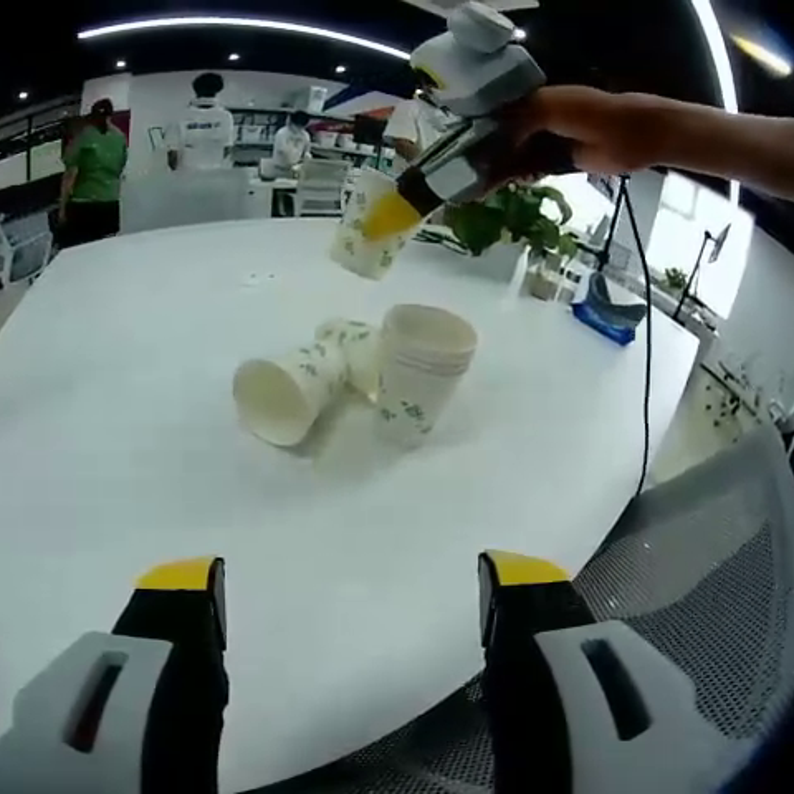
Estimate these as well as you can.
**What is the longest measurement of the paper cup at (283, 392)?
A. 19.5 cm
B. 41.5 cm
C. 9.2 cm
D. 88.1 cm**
C

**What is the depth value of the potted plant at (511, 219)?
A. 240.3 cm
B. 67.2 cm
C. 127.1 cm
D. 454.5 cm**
B

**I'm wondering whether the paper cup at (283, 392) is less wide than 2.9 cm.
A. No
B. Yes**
A

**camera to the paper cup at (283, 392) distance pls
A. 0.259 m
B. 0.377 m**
A

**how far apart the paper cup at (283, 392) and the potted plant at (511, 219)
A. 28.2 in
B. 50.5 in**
A

